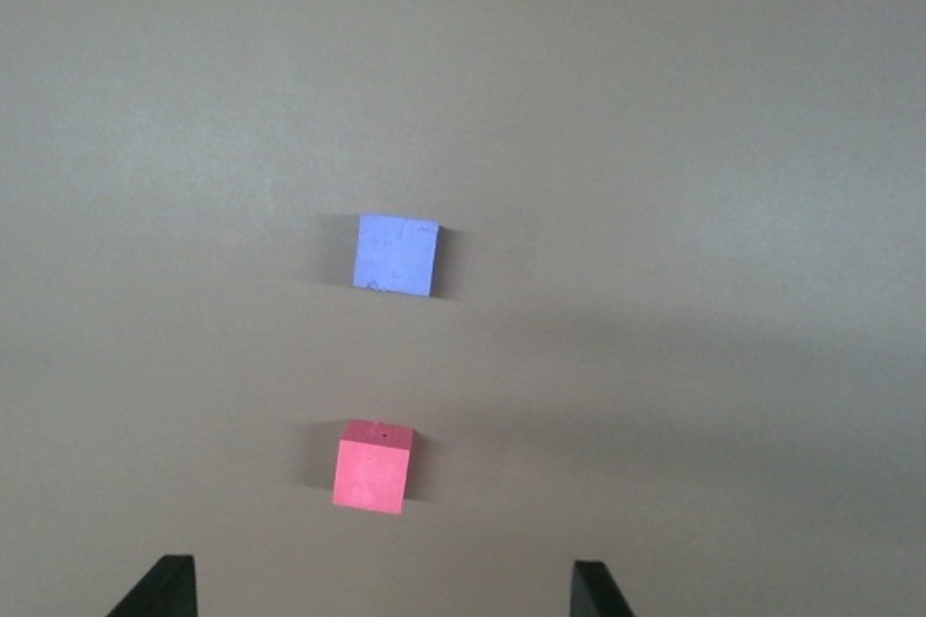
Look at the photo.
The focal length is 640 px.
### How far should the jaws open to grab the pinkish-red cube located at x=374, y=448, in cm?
about 5.8 centimetres

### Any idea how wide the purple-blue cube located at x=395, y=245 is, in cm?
about 6.0 centimetres

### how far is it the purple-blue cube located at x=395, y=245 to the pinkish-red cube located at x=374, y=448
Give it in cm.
about 16.8 centimetres

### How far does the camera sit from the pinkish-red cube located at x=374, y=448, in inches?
about 21.1 inches

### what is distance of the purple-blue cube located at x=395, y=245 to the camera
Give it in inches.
about 19.8 inches

